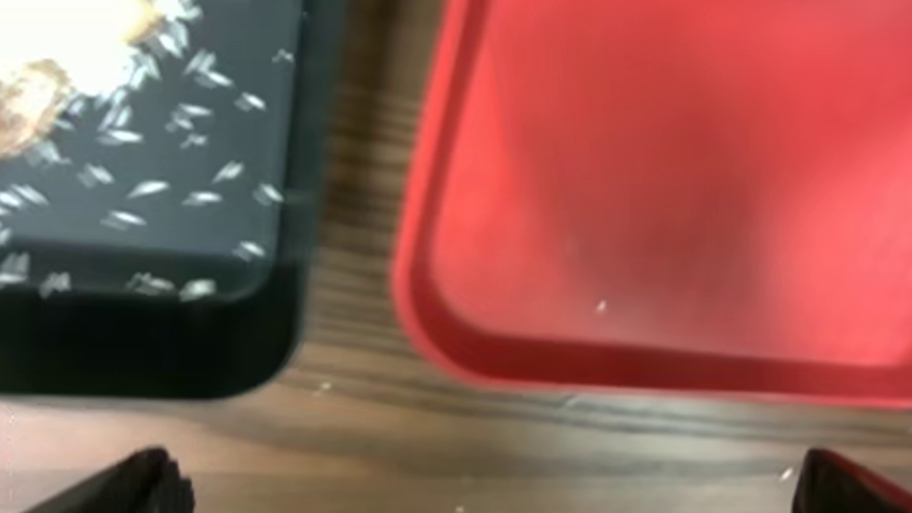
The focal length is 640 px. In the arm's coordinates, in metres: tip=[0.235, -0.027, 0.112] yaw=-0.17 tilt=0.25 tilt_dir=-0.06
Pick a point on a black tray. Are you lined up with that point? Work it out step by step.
Black tray: at (92, 341)
Spot straight below the gripper: (399, 217)
Offset right in the picture ≈ -0.090 m
Offset up in the picture ≈ -0.027 m
Picture right, in the arm's axes = (cos(yaw), sin(yaw)) = (cos(-0.17), sin(-0.17)) = (0.986, -0.169)
Picture up, in the arm's axes = (-sin(yaw), cos(yaw)) = (0.169, 0.986)
Move = offset right × picture right + offset up × picture up = -0.090 × (0.986, -0.169) + (-0.027) × (0.169, 0.986) = (-0.093, -0.011) m
New position = tip + move = (0.235, -0.027) + (-0.093, -0.011) = (0.142, -0.038) m
Length of the move = √((-0.093)² + (-0.011)²) = 0.094 m
Lined up (within 0.02 m)? 0.094 ≥ 0.02, so no
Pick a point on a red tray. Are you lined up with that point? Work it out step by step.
Red tray: at (768, 155)
Spot straight below the gripper: (399, 217)
Offset right in the picture ≈ 0.139 m
Offset up in the picture ≈ 0.008 m
Picture right, in the arm's axes = (cos(yaw), sin(yaw)) = (cos(-0.17), sin(-0.17)) = (0.986, -0.169)
Picture up, in the arm's axes = (-sin(yaw), cos(yaw)) = (0.169, 0.986)
Move = offset right × picture right + offset up × picture up = 0.139 × (0.986, -0.169) + 0.008 × (0.169, 0.986) = (0.138, -0.016) m
New position = tip + move = (0.235, -0.027) + (0.138, -0.016) = (0.373, -0.043) m
Length of the move = √(0.138² + (-0.016)²) = 0.139 m
Lined up (within 0.02 m)? 0.139 ≥ 0.02, so no
